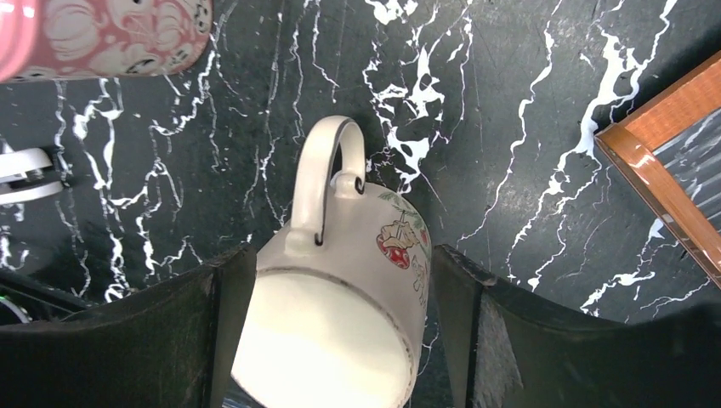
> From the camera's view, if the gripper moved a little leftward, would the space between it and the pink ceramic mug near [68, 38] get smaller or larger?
Smaller
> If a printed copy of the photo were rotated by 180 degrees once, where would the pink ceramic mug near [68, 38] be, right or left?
Right
